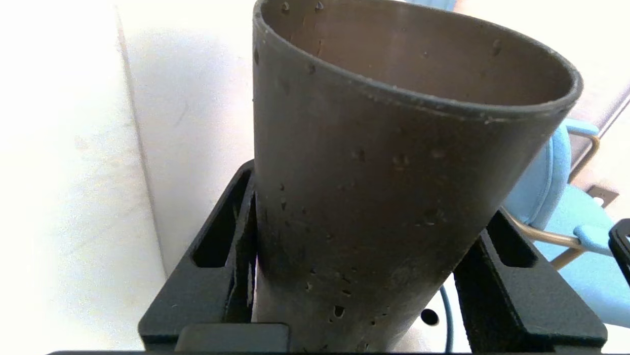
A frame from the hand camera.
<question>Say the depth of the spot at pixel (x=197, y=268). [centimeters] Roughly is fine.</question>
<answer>8 cm</answer>
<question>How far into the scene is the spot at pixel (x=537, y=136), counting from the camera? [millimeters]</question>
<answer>57 mm</answer>
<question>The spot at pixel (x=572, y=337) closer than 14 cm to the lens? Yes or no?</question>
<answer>yes</answer>
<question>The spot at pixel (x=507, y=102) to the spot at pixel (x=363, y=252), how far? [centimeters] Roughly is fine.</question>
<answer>6 cm</answer>
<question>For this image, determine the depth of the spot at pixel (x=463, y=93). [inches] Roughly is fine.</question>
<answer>4 in</answer>
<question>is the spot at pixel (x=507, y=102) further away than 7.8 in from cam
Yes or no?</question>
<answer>no</answer>
